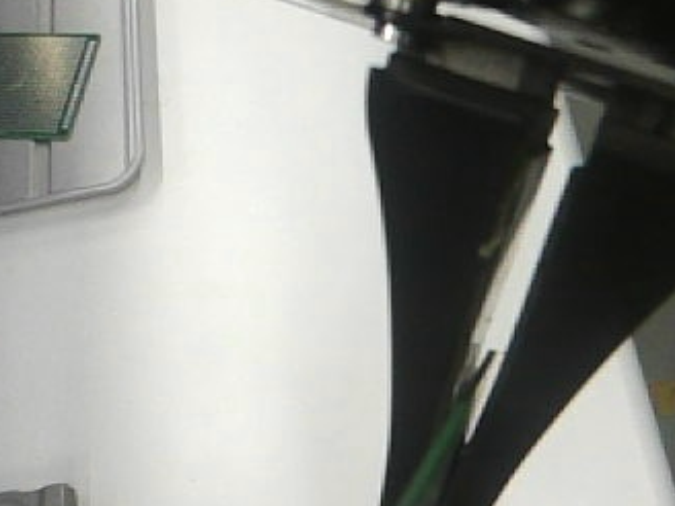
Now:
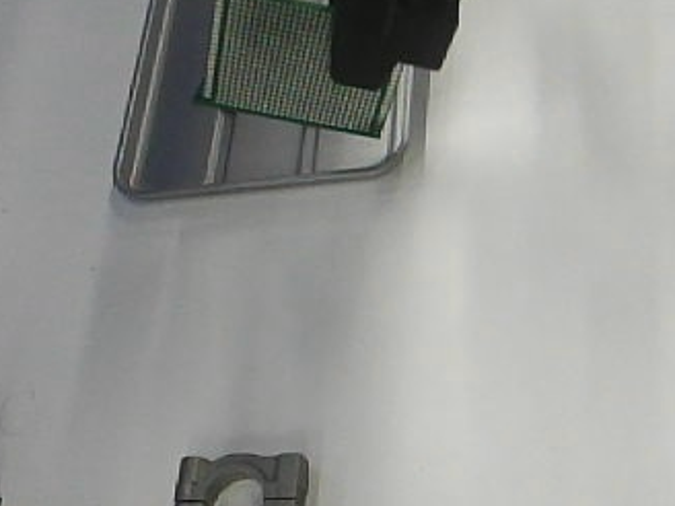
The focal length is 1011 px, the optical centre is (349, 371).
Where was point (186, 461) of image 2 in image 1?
out of view
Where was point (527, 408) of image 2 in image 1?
[288, 404]
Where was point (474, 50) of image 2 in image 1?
[200, 57]
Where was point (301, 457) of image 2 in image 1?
[66, 487]
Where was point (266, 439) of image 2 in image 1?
[28, 473]
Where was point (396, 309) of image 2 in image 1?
[150, 323]
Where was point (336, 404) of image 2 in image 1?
[99, 427]
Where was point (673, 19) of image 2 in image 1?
hidden
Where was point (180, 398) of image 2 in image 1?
out of view
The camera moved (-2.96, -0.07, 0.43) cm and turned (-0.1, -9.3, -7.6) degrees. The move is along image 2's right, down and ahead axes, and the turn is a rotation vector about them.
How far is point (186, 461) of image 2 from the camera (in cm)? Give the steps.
Match in image 1: out of view, so can't triangulate
Estimated depth ≈ 40.4 cm
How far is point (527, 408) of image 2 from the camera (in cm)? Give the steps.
Match in image 1: (288, 404)
Lens distortion: small
Without the rotation = (288, 404) rotated by (0.1, 9.3, 7.6) degrees = (448, 405)
Shift in x = 448 - 527 = -79 px
Pixels from centre = 448 - 349 = 99 px
Depth = (focal length × move right - pixels from centre × move ahead) / shift = (1011 × (-2.96) - 99 × 0.43) / (-79) = (-2992.56 - 42.57) / (-79) = -3035.13 / (-79) = 38.4 cm
